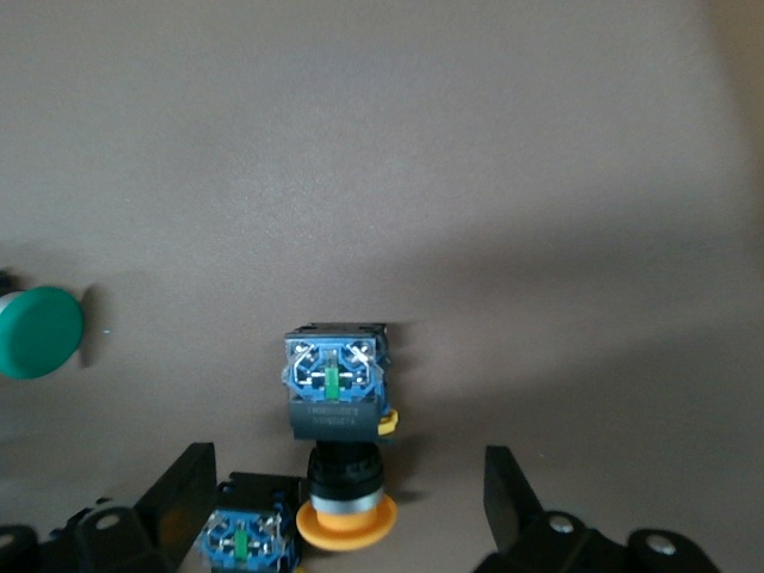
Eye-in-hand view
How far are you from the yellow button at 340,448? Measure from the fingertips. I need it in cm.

0.6 cm

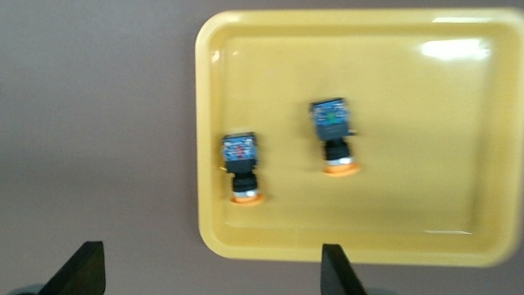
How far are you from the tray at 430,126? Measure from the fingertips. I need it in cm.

32.1 cm

